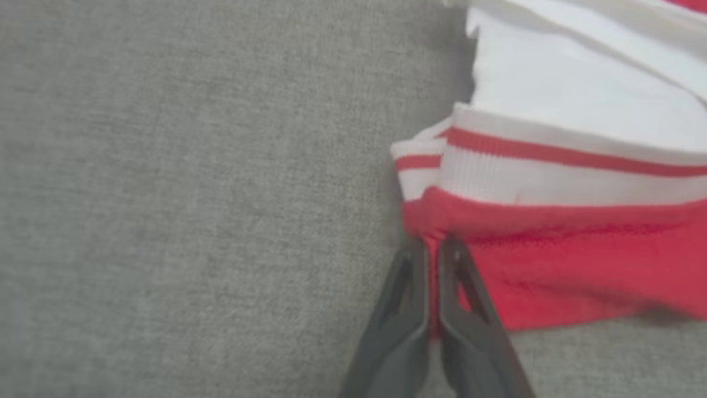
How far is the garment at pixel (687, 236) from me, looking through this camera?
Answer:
approx. 11.3 centimetres
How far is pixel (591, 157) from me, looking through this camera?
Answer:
approx. 9.8 centimetres
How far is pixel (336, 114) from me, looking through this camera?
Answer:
approx. 13.2 centimetres
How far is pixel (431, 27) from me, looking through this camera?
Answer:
approx. 15.7 centimetres
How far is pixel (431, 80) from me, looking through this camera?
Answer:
approx. 14.4 centimetres
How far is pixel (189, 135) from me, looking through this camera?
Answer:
approx. 12.3 centimetres
